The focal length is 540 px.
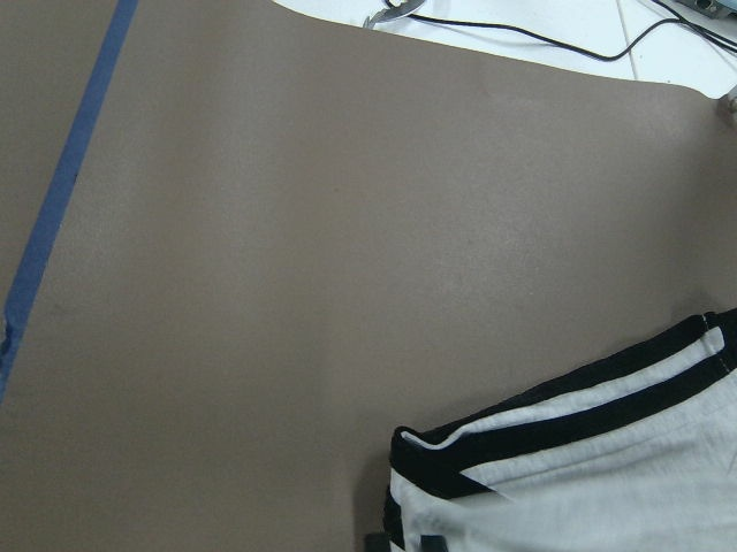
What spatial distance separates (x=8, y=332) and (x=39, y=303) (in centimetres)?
1.5

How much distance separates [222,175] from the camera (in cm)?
25.2

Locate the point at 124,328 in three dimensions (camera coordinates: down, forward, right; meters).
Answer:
(0.020, 0.213, -0.097)

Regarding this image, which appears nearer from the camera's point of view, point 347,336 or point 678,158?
point 347,336

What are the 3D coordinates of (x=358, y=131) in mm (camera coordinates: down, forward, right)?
(-77, 279, -5)

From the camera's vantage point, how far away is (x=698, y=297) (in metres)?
0.275

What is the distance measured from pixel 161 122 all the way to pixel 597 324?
0.230m

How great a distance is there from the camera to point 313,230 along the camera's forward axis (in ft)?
0.816

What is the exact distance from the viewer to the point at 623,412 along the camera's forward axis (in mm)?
237

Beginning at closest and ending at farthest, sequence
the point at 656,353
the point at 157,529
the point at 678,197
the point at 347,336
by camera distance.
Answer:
the point at 157,529
the point at 347,336
the point at 656,353
the point at 678,197

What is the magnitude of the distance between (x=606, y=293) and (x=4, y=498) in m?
0.265

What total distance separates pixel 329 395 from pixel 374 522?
0.166ft

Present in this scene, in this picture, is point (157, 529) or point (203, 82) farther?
point (203, 82)

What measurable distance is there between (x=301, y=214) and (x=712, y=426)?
21.2 centimetres

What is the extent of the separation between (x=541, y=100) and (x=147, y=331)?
0.249 metres

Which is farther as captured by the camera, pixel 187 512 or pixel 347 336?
pixel 347 336

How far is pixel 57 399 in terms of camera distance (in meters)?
0.198

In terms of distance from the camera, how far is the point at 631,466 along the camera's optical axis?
0.751 ft

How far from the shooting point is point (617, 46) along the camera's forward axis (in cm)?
52.2

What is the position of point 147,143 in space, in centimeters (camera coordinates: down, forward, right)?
(-6.4, 25.1, -10.4)

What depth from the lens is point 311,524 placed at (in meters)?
0.196

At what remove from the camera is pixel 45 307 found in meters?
0.211

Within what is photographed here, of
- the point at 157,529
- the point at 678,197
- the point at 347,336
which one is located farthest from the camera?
the point at 678,197
